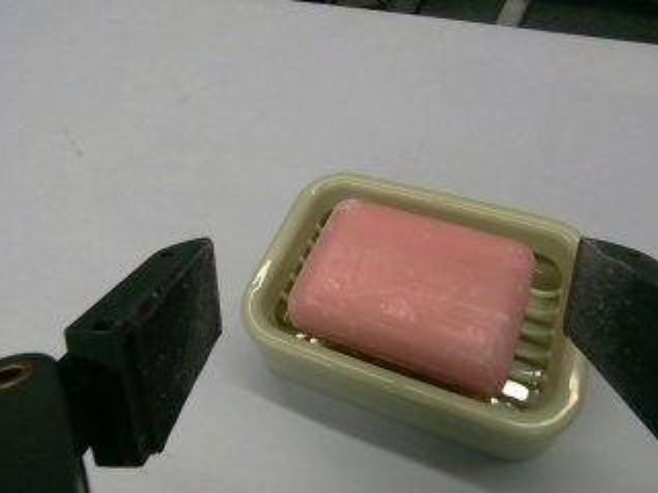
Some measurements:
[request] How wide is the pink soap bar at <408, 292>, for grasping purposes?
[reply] Best guess: 0.052 metres.
